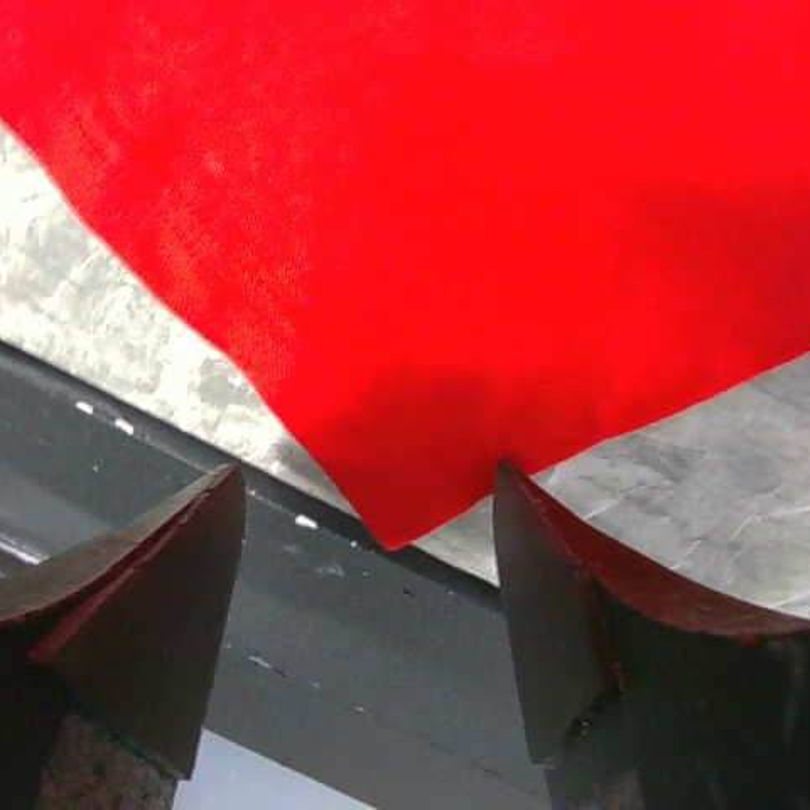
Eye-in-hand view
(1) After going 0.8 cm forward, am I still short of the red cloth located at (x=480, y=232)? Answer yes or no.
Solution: Yes
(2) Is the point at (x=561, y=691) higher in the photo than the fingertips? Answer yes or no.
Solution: No
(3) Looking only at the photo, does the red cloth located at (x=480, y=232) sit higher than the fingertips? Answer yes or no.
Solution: Yes
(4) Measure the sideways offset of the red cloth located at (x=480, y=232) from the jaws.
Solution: Right: 2.1 cm
